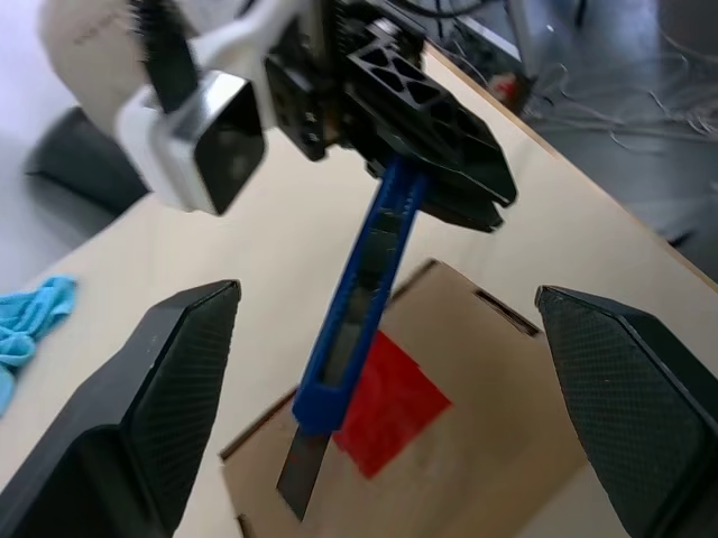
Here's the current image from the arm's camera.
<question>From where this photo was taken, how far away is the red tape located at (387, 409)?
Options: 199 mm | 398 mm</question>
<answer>199 mm</answer>
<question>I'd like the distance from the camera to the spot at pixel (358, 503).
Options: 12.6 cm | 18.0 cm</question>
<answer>18.0 cm</answer>
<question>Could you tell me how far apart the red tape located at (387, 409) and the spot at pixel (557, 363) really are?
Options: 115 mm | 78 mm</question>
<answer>115 mm</answer>
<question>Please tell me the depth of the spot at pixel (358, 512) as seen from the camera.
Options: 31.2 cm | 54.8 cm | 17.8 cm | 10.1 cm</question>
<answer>17.8 cm</answer>
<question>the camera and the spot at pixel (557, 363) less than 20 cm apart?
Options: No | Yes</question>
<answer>Yes</answer>
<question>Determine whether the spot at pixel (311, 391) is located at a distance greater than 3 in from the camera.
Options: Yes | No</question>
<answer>Yes</answer>
